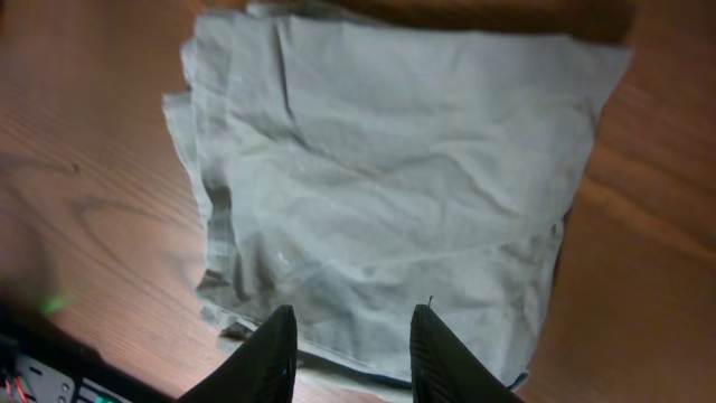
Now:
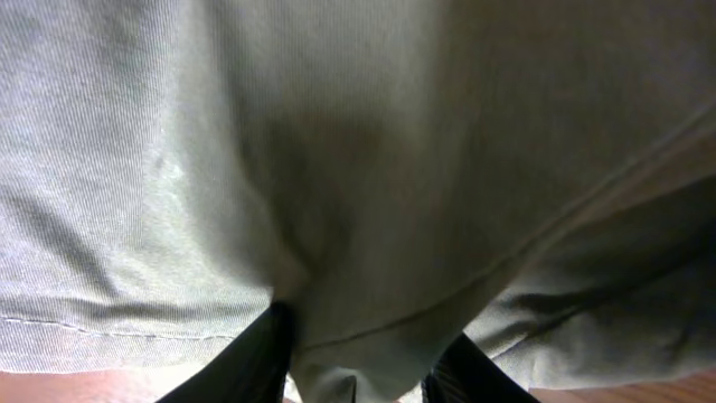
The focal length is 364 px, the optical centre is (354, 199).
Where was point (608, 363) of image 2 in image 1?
[561, 361]
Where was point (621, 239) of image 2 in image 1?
[557, 305]
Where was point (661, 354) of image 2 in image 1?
[585, 359]
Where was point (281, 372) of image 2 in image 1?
on the gripper
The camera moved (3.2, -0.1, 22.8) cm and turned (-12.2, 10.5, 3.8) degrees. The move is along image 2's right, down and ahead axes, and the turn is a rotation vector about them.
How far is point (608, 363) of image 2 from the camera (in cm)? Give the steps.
Same point in image 1: (561, 361)
Lens distortion: small
Corrected for the turn = (561, 361) rotated by (12.2, -10.5, -3.8) degrees = (477, 256)
Parallax in x = 477 − 608 = -131 px
Pixels from centre = 477 − 354 = 123 px
Depth = (focal length × move right − pixels from centre × move ahead) / parallax = (364 × 3.2 − 123 × 22.8) / (-131) = (1164.8 − 2804.4) / (-131) = -1639.6 / (-131) = 12.5 cm
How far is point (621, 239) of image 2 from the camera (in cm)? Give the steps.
Same point in image 1: (557, 305)
Lens distortion: small
Corrected for the turn = (557, 305) rotated by (12.2, -10.5, -3.8) degrees = (475, 210)
Parallax in x = 475 − 621 = -146 px
Pixels from centre = 475 − 354 = 121 px
Depth = (focal length × move right − pixels from centre × move ahead) / parallax = (364 × 3.2 − 121 × 22.8) / (-146) = (1164.8 − 2758.8) / (-146) = -1594 / (-146) = 10.9 cm
